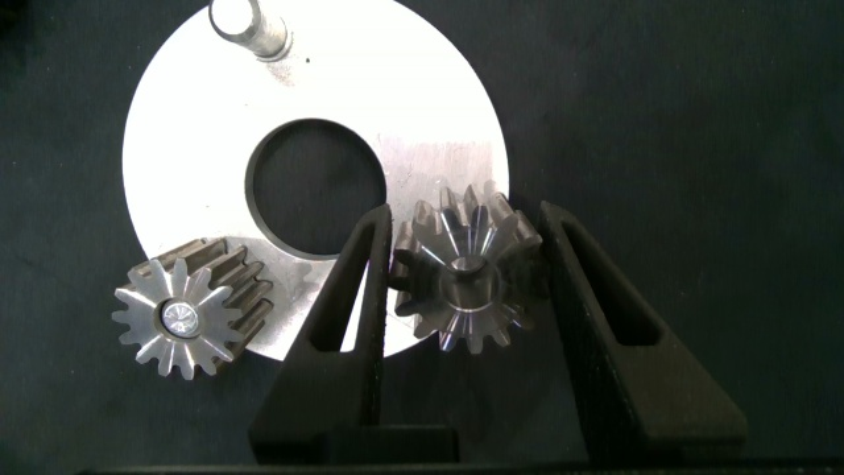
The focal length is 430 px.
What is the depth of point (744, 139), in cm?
15.4
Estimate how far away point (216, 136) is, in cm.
14.9
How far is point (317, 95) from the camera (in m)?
0.146
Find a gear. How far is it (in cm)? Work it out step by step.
Position in the image: (191, 296)
Opposite edges: (169, 253), (219, 365)
Size in the image = sqrt((219 - 169)^2 + (365 - 253)^2) = 123 px
Actual size ≈ 4.0 cm
Depth = focal length * actual size / size in the image = 430 * 4.0 / 123 = 14.0 cm
